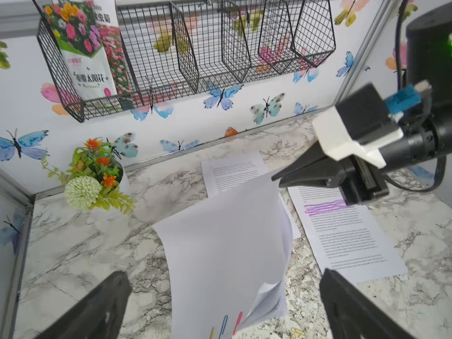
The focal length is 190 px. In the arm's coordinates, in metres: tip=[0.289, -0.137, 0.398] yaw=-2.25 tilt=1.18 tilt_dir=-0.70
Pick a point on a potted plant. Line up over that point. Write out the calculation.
Potted plant: pixel (90, 180)
Going straight down, the gripper lands at: (212, 331)
Gap right in the picture ~ -0.255 m
Gap up in the picture ~ 0.221 m
Picture right, in the arm's axes = (cos(yaw), sin(yaw)) = (cos(-2.25), sin(-2.25)) = (-0.628, -0.778)
Picture up, in the arm's axes = (-sin(yaw), cos(yaw)) = (0.778, -0.628)
Move = gap right * picture right + gap up * picture up = -0.255 * (-0.628, -0.778) + 0.221 * (0.778, -0.628) = (0.332, 0.060) m
Goal = tip + move = (0.289, -0.137) + (0.332, 0.060) = (0.621, -0.077) m
Length of the move = sqrt(0.332**2 + 0.060**2) = 0.337 m
Lined up to begin with (within 0.02 m)? 0.337 >= 0.02, so no
